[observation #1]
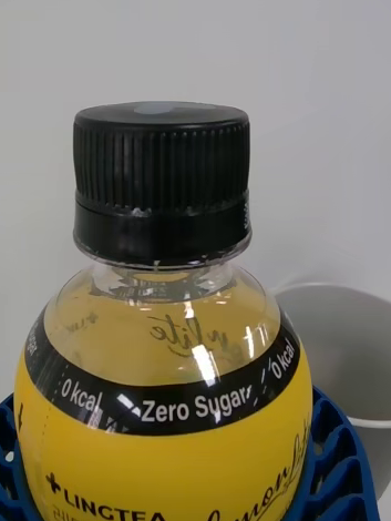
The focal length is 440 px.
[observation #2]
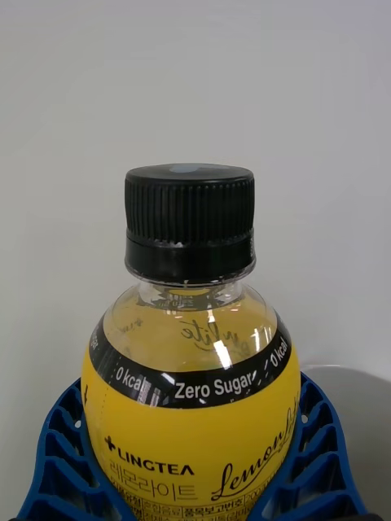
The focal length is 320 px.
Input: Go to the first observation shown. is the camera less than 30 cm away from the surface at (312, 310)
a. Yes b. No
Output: b
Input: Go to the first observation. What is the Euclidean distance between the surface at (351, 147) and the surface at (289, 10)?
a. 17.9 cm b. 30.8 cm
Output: a
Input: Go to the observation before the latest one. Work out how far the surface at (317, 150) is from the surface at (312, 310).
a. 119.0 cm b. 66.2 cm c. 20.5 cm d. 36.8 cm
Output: c
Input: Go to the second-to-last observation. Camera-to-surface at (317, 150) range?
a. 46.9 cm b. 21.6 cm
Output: a
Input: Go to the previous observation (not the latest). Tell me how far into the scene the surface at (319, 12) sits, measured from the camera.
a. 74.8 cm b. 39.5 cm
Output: b
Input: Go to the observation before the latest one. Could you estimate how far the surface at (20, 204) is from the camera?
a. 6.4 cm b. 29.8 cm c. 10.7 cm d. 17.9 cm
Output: b
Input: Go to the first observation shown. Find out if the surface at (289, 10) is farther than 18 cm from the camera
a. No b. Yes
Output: b
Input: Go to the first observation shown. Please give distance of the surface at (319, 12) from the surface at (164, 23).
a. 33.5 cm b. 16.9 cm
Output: b
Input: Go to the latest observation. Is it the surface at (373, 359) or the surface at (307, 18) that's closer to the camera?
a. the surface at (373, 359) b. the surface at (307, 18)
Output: b
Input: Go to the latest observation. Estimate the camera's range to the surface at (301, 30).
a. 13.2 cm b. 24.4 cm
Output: b
